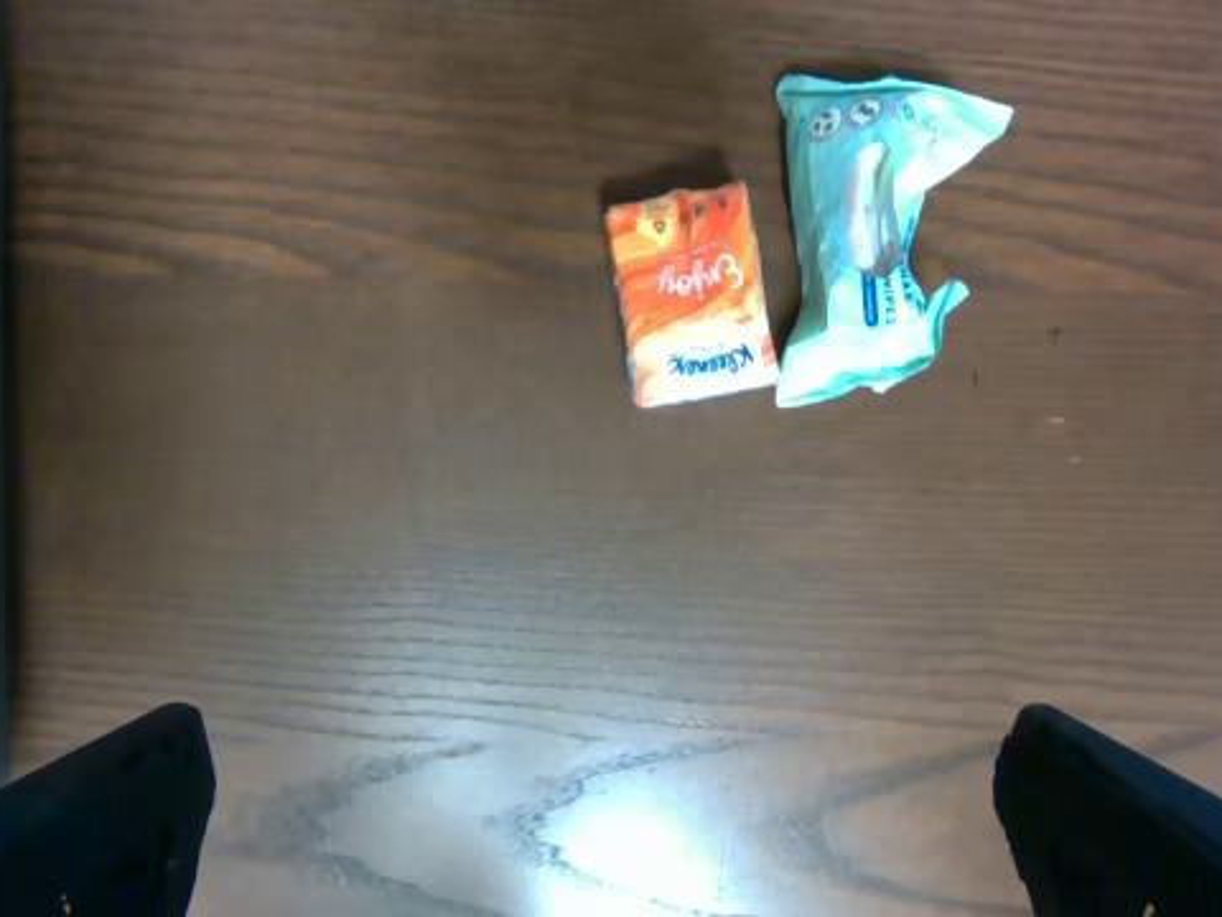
Q: To grasp the orange packet, what opening width is needed? No need to be exact.
A: 5 cm
Q: Estimate the true distance between the brown table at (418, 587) and the teal wrapper at (871, 235). No need to be exact.
A: 21 cm
Q: How long is the orange packet at its longest point? No need to be exact.
A: 7 cm
